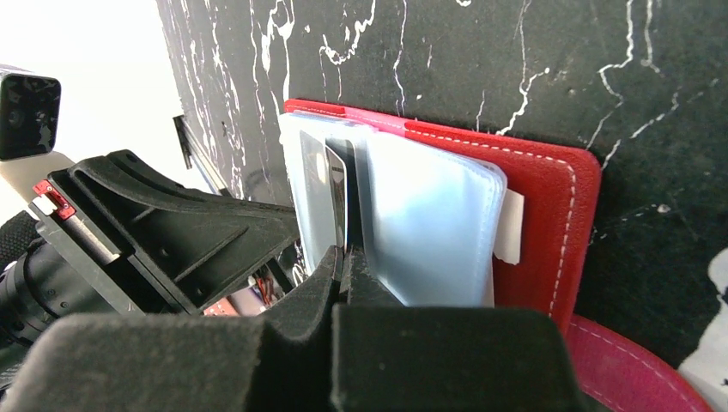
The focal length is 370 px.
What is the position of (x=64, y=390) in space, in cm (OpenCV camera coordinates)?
(-2.4, 1.4, 2.9)

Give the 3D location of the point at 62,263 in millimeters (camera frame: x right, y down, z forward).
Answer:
(-160, 29, 194)

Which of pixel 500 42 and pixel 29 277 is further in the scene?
pixel 29 277

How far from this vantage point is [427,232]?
4.42 inches

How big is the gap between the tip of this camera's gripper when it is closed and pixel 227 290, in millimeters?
100

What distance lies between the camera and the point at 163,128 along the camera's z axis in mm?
587

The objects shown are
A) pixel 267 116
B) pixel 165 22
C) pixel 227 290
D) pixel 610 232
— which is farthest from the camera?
pixel 165 22

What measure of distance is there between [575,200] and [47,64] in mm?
615

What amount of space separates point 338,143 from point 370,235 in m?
0.038

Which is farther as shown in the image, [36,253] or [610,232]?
[36,253]

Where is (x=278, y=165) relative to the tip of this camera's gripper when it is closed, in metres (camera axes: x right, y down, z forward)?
(-0.050, -0.048, 0.100)

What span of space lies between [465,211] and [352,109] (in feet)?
0.237

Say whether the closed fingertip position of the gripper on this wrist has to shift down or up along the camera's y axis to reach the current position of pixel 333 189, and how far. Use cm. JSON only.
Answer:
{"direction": "up", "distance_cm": 2.6}

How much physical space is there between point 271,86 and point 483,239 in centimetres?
16.7

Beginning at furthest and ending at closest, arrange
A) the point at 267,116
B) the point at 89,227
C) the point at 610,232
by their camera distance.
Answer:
the point at 267,116
the point at 89,227
the point at 610,232

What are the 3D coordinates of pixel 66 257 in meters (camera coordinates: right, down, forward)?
(-0.148, 0.023, 0.183)

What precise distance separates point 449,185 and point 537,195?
2.3cm

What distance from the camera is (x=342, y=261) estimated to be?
0.406 feet

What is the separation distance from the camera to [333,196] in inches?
6.04

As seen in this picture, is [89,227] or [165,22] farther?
[165,22]

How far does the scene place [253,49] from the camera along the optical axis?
22.0 centimetres

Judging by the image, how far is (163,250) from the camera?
0.681ft

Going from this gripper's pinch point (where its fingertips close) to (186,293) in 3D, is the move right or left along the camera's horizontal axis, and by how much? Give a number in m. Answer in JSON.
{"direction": "left", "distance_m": 0.091}

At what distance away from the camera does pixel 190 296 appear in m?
0.207

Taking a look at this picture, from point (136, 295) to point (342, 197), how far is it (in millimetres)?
131

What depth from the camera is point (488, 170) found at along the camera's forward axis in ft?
0.296

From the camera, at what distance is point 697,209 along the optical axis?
65 mm
